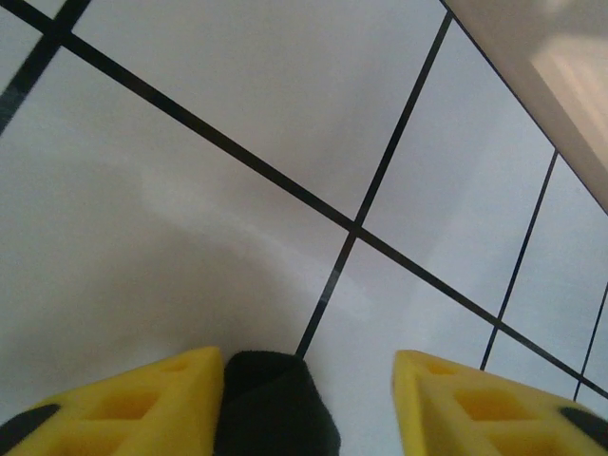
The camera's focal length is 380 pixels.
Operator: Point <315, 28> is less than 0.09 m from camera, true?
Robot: No.
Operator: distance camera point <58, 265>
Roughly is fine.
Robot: ~0.09 m.
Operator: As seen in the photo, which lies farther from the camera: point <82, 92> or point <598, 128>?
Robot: Point <598, 128>.
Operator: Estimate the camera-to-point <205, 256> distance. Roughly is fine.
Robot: ~0.11 m.
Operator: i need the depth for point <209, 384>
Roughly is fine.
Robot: ~0.08 m.
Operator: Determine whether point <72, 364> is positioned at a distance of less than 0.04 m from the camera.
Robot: No.
